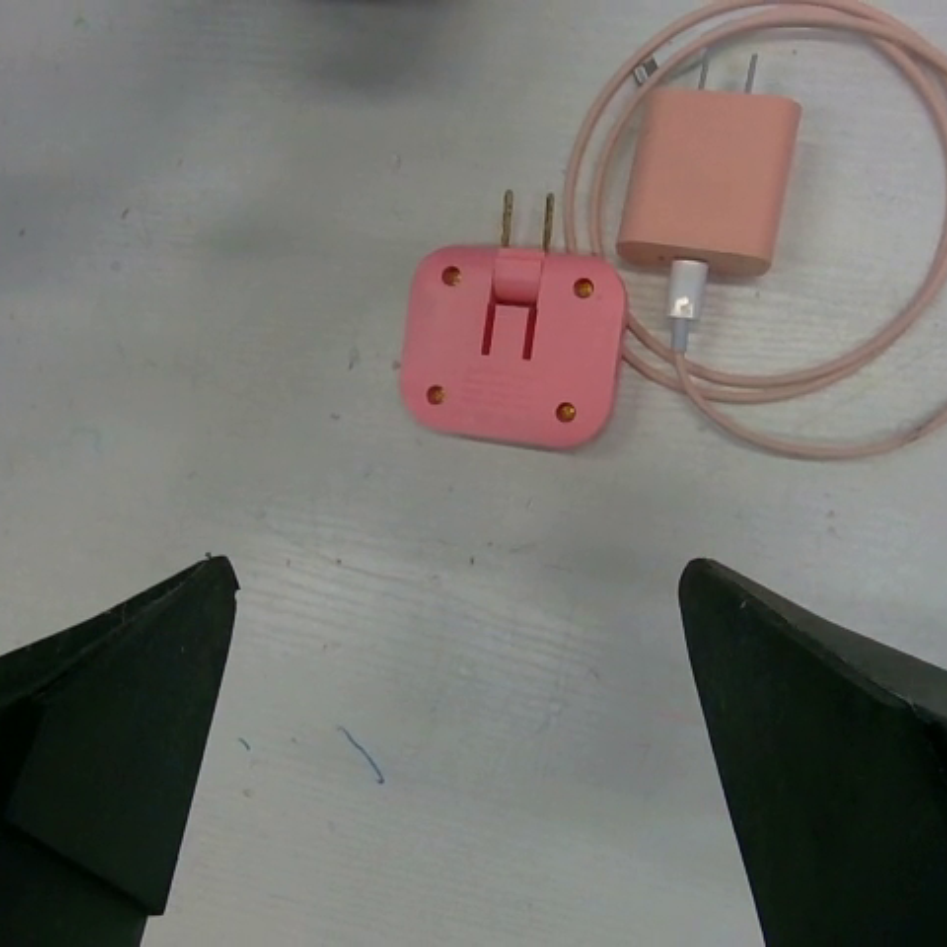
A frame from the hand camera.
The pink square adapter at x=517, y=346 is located 10 centimeters from the end effector's fingertips.
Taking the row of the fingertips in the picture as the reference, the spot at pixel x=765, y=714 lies below it.
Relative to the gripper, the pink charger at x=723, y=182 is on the right.
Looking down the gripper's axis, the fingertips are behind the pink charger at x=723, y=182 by 11 centimeters.
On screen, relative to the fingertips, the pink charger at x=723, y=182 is higher.
